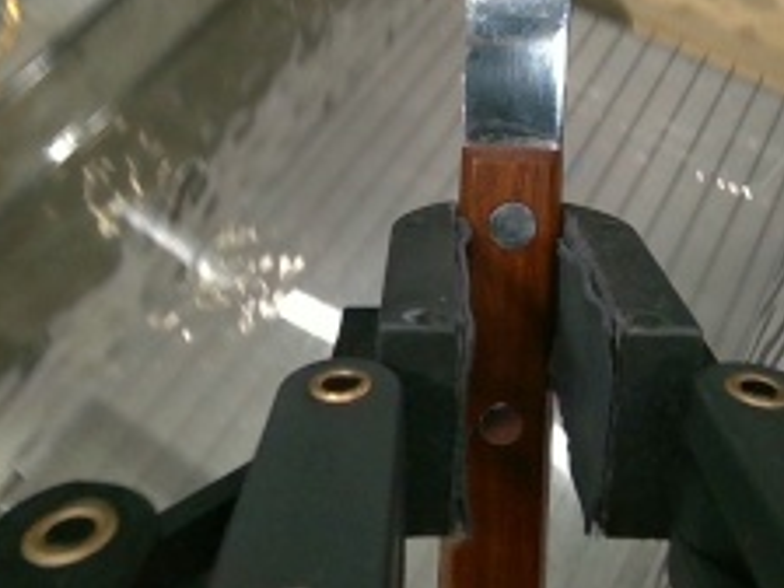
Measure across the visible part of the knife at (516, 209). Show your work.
True size ~ 1.2 cm
Endpoints: (460, 207), (558, 211)
Size in the image = sqrt((558 - 460)**2 + (211 - 207)**2) = 98 px
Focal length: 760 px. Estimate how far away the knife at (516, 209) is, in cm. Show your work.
Depth = focal length * true size / size in the image = 760 * 1.2 / 98 = 9.3 cm
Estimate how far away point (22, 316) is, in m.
0.193
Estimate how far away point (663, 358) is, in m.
0.070
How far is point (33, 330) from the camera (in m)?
0.198
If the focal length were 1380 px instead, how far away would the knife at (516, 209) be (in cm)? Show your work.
Depth = focal length * true size / size in the image = 1380 * 1.2 / 98 = 16.9 cm
